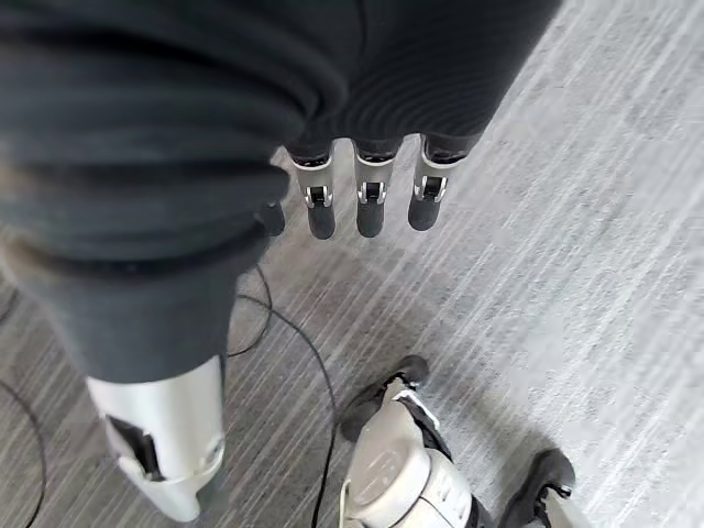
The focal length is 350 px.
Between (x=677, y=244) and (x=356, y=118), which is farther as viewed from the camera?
(x=677, y=244)

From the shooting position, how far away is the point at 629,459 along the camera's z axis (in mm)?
588

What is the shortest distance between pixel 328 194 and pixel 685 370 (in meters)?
0.746

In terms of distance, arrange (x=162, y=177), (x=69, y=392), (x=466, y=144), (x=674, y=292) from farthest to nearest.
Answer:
(x=69, y=392), (x=674, y=292), (x=466, y=144), (x=162, y=177)

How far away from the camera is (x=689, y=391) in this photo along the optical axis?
1.899 ft

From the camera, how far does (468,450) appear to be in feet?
2.032

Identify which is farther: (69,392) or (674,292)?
(69,392)

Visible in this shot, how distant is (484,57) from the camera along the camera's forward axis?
0.073m

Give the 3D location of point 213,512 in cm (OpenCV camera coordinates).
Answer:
(-23.5, 44.6, 67.4)

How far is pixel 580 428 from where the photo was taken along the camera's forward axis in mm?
599

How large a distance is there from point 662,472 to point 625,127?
1.963 ft

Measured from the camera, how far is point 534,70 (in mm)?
627

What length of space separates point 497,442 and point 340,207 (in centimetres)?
51.1

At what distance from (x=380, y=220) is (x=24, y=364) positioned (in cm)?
89.8

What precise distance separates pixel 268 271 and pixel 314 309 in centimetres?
11.7

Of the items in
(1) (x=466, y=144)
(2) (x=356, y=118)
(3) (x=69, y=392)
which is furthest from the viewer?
(3) (x=69, y=392)

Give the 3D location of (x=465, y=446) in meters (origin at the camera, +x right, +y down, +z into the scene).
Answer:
(0.233, 0.292, 0.620)

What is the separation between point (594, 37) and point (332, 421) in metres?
0.845

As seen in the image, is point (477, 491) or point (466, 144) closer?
point (466, 144)

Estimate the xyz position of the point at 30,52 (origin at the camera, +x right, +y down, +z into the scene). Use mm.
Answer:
(-32, -24, 35)

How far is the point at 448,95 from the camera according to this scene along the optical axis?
0.282 feet

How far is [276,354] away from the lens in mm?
669

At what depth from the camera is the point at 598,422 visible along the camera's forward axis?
59.5cm
